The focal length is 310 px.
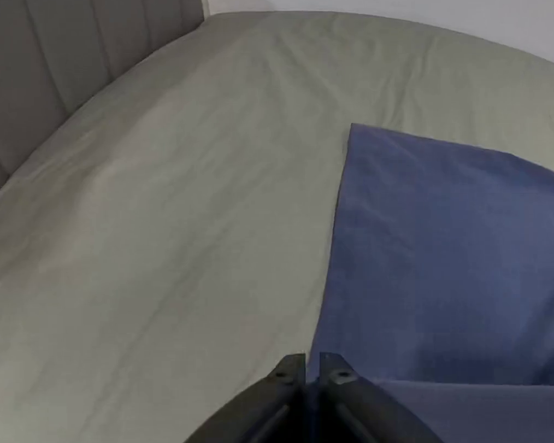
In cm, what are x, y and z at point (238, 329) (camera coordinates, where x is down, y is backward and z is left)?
(7.9, -22.0, 2.9)

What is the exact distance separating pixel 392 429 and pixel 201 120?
1.376ft

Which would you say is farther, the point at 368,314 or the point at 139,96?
the point at 139,96

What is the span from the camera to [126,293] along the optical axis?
247 mm

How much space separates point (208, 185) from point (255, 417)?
0.901 feet

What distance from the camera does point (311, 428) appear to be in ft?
0.289

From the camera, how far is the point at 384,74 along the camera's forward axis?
475 mm

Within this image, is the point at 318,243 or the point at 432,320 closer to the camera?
the point at 432,320

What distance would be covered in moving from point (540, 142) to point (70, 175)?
681 mm

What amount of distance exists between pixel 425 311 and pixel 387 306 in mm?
31

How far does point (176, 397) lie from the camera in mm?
189

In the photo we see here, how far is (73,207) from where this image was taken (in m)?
0.325

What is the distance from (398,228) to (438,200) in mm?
63

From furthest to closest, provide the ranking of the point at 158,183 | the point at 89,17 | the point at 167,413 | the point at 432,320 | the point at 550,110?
the point at 89,17 > the point at 550,110 > the point at 158,183 > the point at 432,320 > the point at 167,413

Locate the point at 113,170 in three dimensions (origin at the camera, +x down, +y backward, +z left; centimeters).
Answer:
(-6.5, -35.9, 20.8)

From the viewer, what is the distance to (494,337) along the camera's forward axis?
0.189m

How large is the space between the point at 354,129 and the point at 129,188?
277 millimetres

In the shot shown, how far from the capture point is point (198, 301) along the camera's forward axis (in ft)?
0.781

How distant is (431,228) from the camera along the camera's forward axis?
26.2cm

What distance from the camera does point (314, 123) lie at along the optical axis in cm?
38.2

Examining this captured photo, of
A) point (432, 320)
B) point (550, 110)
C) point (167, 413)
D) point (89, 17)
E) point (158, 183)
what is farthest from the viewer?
point (89, 17)

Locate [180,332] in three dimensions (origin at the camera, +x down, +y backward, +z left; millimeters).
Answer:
(84, -221, 75)

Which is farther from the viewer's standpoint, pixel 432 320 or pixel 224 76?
pixel 224 76
